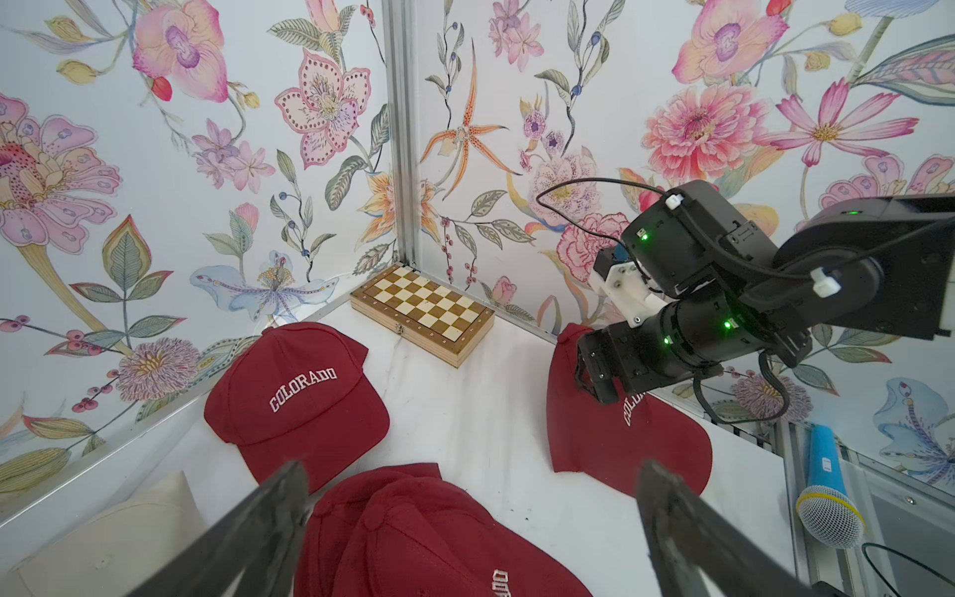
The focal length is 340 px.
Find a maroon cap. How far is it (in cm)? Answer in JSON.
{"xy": [293, 405], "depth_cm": 40.3}
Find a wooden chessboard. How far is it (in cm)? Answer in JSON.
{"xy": [406, 301], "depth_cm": 60.0}
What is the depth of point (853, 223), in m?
0.178
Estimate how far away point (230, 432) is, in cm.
40.3
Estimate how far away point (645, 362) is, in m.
0.318
